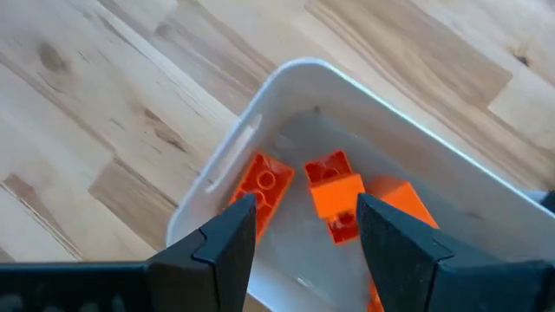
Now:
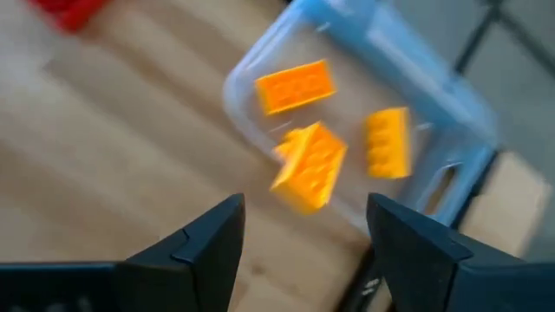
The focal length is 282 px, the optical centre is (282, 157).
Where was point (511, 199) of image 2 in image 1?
out of view
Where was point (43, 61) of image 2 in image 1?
out of view
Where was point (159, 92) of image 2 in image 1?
out of view
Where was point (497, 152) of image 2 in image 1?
out of view
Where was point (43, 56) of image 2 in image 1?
out of view
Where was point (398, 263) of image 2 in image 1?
on the gripper
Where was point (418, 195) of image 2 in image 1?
out of view
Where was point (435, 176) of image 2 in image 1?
out of view
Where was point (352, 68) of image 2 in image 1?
out of view
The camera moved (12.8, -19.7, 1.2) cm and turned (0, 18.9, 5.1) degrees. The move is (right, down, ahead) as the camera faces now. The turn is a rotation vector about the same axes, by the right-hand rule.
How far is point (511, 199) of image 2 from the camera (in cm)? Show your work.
In image 1: out of view, so can't triangulate
Depth ≈ 34.2 cm
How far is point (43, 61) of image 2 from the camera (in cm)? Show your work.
In image 1: out of view, so can't triangulate
Depth ≈ 22.4 cm
